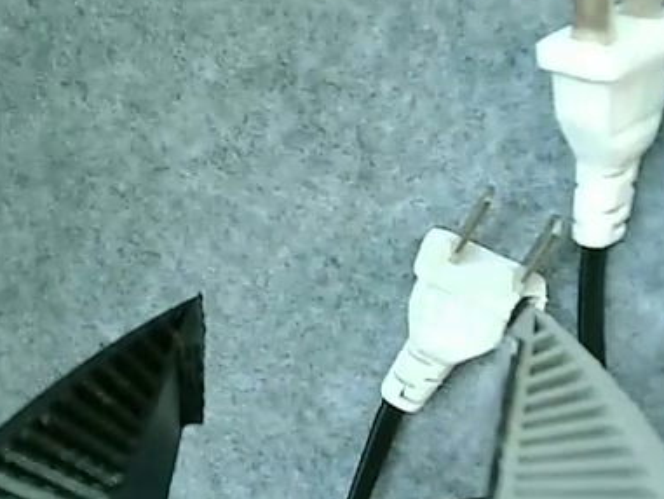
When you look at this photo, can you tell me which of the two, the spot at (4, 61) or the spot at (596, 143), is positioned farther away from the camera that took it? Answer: The spot at (4, 61)
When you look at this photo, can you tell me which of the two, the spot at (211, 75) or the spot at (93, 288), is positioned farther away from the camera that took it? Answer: The spot at (93, 288)
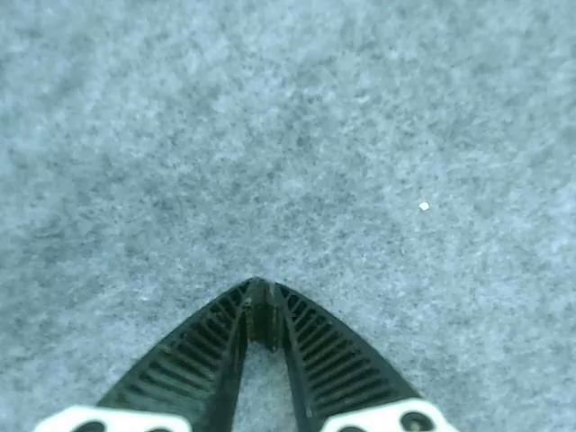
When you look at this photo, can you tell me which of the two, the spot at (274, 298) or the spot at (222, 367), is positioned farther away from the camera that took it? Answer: The spot at (274, 298)
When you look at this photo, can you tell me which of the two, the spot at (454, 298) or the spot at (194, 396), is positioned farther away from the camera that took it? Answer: The spot at (454, 298)
